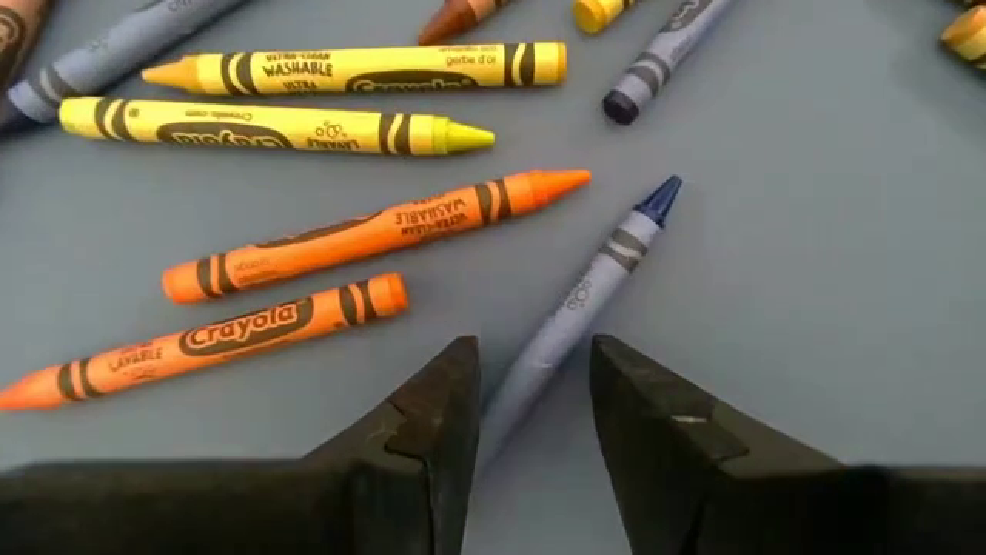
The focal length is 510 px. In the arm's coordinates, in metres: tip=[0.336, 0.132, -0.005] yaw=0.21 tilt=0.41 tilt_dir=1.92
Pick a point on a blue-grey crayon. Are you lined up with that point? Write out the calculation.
Blue-grey crayon: at (621, 253)
Where the gripper would land: (542, 360)
Error right in the image ≈ 0.017 m
Error up in the image ≈ 0.023 m
Image right, in the arm's axes = (cos(yaw), sin(yaw)) = (cos(0.21), sin(0.21)) = (0.978, 0.208)
Image up, in the arm's axes = (-sin(yaw), cos(yaw)) = (-0.208, 0.978)
Move = error right · image right + error up · image up = 0.017 · (0.978, 0.208) + 0.023 · (-0.208, 0.978) = (0.012, 0.026) m
New position = tip + move = (0.336, 0.132) + (0.012, 0.026) = (0.348, 0.158) m
Distance to move = √(0.012² + 0.026²) = 0.029 m
Lined up (within 0.02 m)? 0.029 ≥ 0.02, so no
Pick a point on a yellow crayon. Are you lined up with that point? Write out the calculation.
Yellow crayon: at (467, 67)
Where the gripper would land: (542, 360)
Error right in the image ≈ -0.015 m
Error up in the image ≈ 0.063 m
Image right, in the arm's axes = (cos(yaw), sin(yaw)) = (cos(0.21), sin(0.21)) = (0.978, 0.208)
Image up, in the arm's axes = (-sin(yaw), cos(yaw)) = (-0.208, 0.978)
Move = error right · image right + error up · image up = -0.015 · (0.978, 0.208) + 0.063 · (-0.208, 0.978) = (-0.028, 0.058) m
New position = tip + move = (0.336, 0.132) + (-0.028, 0.058) = (0.308, 0.190) m
Distance to move = √((-0.028)² + 0.058²) = 0.064 m
Lined up (within 0.02 m)? 0.064 ≥ 0.02, so no
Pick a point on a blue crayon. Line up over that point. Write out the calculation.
Blue crayon: at (159, 25)
Where the gripper would land: (542, 360)
Error right in the image ≈ -0.083 m
Error up in the image ≈ 0.073 m
Image right, in the arm's axes = (cos(yaw), sin(yaw)) = (cos(0.21), sin(0.21)) = (0.978, 0.208)
Image up, in the arm's axes = (-sin(yaw), cos(yaw)) = (-0.208, 0.978)
Move = error right · image right + error up · image up = -0.083 · (0.978, 0.208) + 0.073 · (-0.208, 0.978) = (-0.096, 0.054) m
New position = tip + move = (0.336, 0.132) + (-0.096, 0.054) = (0.240, 0.186) m
Distance to move = √((-0.096)² + 0.054²) = 0.110 m
Lined up before the move (within 0.02 m)? 0.110 ≥ 0.02, so no
